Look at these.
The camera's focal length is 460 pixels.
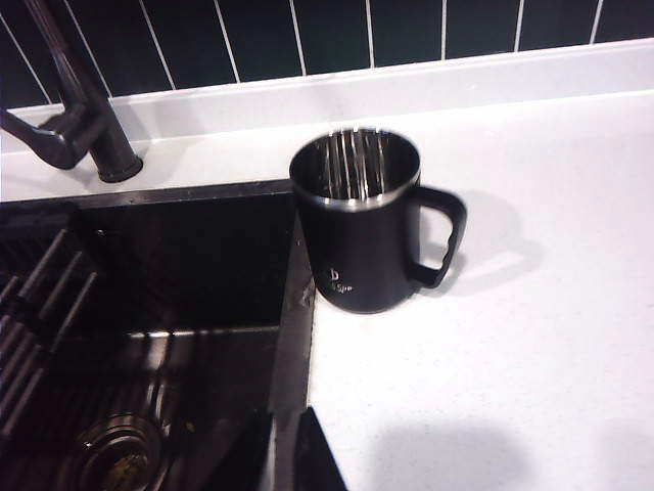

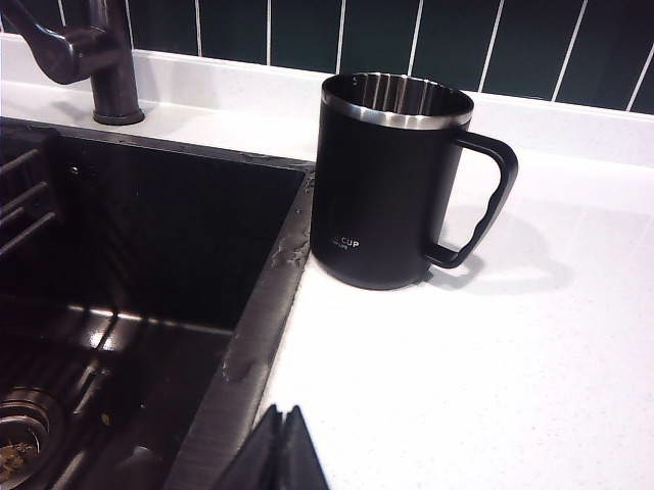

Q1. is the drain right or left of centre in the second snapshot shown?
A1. left

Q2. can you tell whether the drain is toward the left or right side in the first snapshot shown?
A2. left

